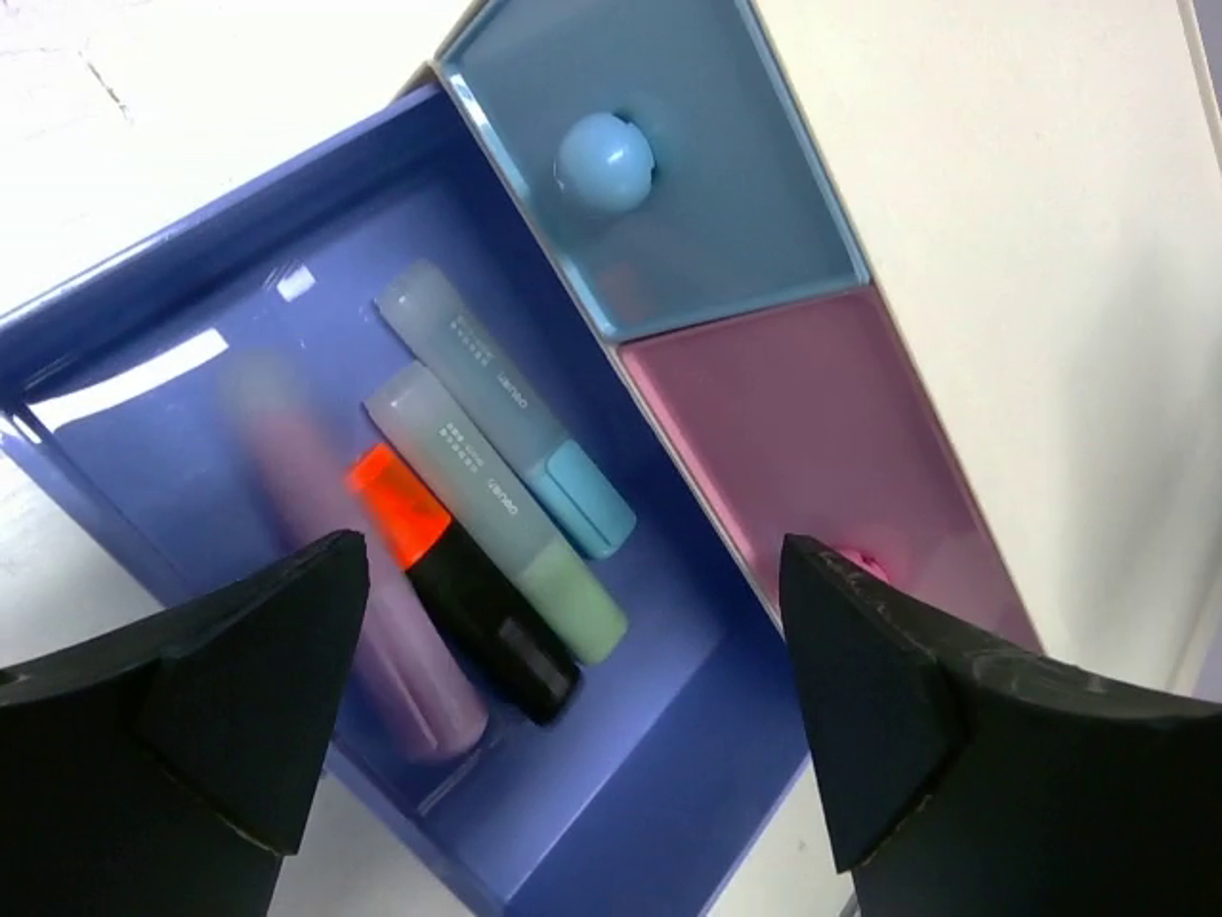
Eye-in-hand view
**need distance the light-blue pen located at x=422, y=304 to the blue drawer located at x=587, y=94
In inches, please. Number only.**
4.2

**How wide should I open the fingers to get around the light-blue pen in inches? Number only.**
0.8

**The light-blue pen — how long is it in inches? Number only.**
4.5

